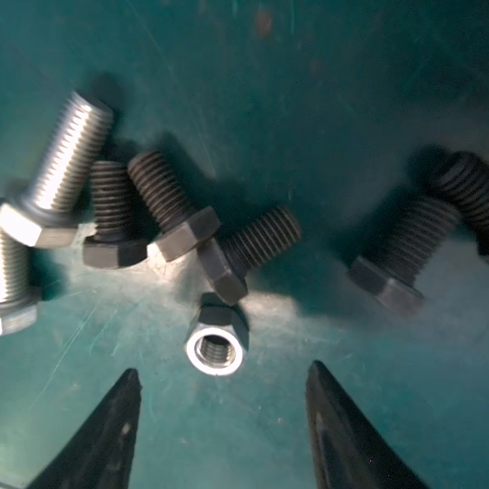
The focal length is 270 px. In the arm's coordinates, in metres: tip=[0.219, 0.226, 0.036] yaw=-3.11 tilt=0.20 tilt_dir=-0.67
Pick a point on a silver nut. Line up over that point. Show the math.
Silver nut: pixel (214, 344)
Spot straight below the gripper: (218, 355)
Offset right in the picture ~ -0.002 m
Offset up in the picture ~ 0.001 m
Picture right, in the arm's axes = (cos(yaw), sin(yaw)) = (cos(-3.11), sin(-3.11)) = (-1.000, -0.032)
Picture up, in the arm's axes = (-sin(yaw), cos(yaw)) = (0.032, -1.000)
Move = offset right * picture right + offset up * picture up = -0.002 * (-1.000, -0.032) + 0.001 * (0.032, -1.000) = (0.002, -0.001) m
New position = tip + move = (0.219, 0.226) + (0.002, -0.001) = (0.221, 0.225) m
Length of the move = sqrt(0.002**2 + (-0.001)**2) = 0.002 m
Lined up before moving (within 0.02 m)? 0.002 < 0.02, so yes
